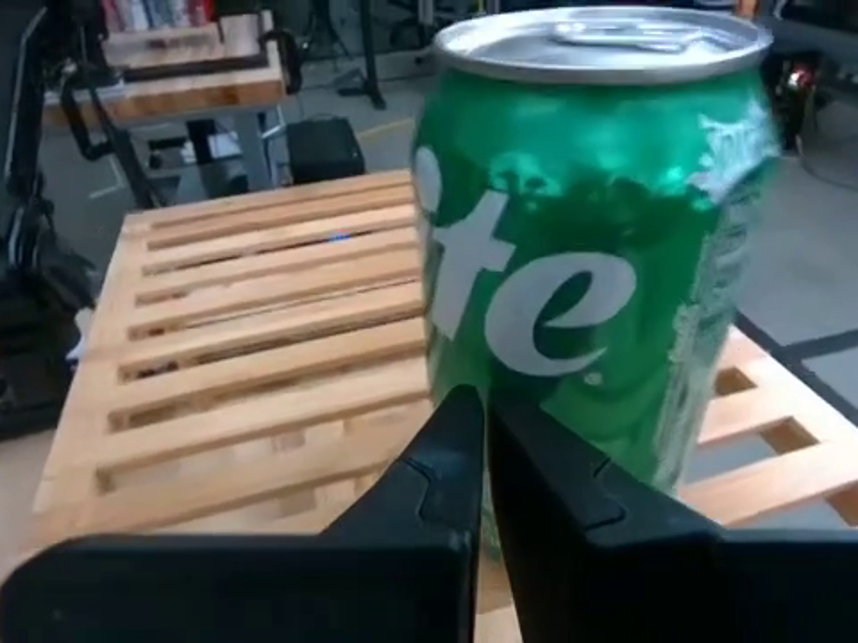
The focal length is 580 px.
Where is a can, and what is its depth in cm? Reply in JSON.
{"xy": [596, 150], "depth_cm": 9.3}
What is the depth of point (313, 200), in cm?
34.2
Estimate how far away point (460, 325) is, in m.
0.116
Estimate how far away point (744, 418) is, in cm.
19.0
